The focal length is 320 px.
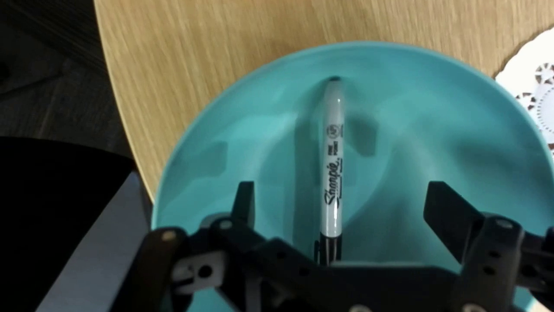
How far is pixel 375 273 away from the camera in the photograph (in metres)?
0.093

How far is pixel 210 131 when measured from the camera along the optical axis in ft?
0.415

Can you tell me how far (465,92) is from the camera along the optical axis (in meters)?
0.128

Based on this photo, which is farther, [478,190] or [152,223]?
[478,190]

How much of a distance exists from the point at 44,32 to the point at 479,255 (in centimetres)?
110.6

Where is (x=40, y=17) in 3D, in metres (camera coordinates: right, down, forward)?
(-0.641, -0.375, 0.854)

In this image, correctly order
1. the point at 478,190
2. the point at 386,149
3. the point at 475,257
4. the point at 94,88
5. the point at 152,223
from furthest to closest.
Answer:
the point at 94,88
the point at 386,149
the point at 478,190
the point at 152,223
the point at 475,257

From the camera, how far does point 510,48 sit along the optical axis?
6.81 inches

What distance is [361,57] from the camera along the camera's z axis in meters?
0.124

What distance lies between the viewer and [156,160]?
7.47 inches

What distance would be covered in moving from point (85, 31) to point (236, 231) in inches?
38.72

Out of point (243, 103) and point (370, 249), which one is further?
point (370, 249)

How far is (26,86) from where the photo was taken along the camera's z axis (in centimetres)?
88.6

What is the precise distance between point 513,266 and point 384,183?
0.352 ft

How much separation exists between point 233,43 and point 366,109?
0.081m

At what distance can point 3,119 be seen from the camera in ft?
3.106

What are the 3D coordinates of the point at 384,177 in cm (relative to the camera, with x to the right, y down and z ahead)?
(6.4, 1.2, 19.2)
